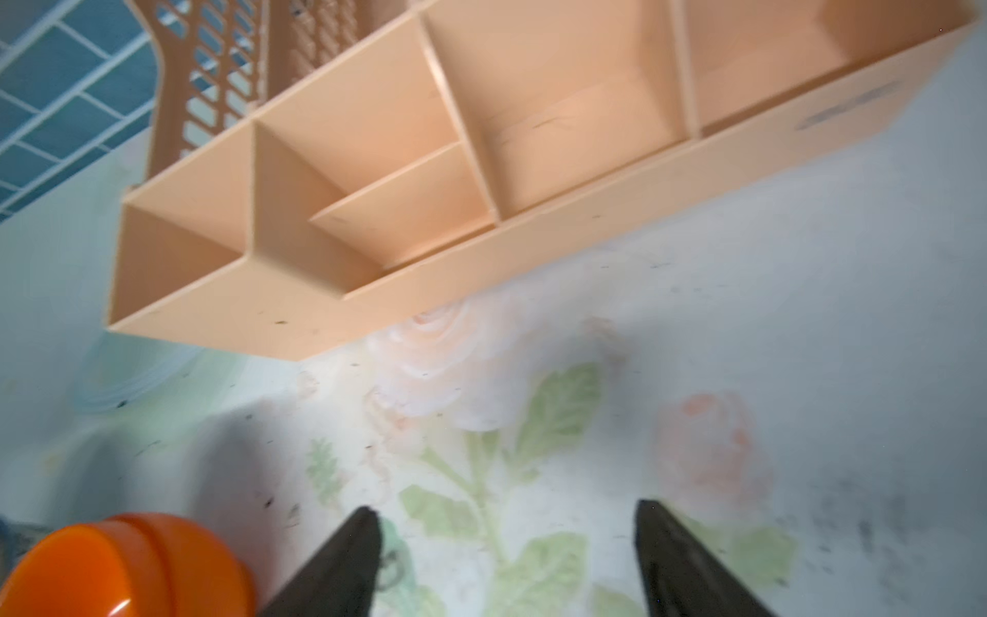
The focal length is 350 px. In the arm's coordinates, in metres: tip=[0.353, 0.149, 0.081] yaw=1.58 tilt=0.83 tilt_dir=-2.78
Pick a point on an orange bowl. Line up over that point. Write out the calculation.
Orange bowl: pixel (90, 570)
Going straight down, the gripper lands at: (554, 484)
Error right in the image ≈ -0.171 m
Error up in the image ≈ -0.029 m
Image right, in the arm's axes = (cos(yaw), sin(yaw)) = (cos(1.58), sin(1.58)) = (-0.009, 1.000)
Image up, in the arm's axes = (-sin(yaw), cos(yaw)) = (-1.000, -0.009)
Move = error right * image right + error up * image up = -0.171 * (-0.009, 1.000) + (-0.029) * (-1.000, -0.009) = (0.031, -0.171) m
Goal = tip + move = (0.353, 0.149) + (0.031, -0.171) = (0.384, -0.022) m
Length of the move = sqrt(0.031^2 + (-0.171)^2) = 0.174 m
Lined up before the move (within 0.02 m)? 0.174 >= 0.02, so no
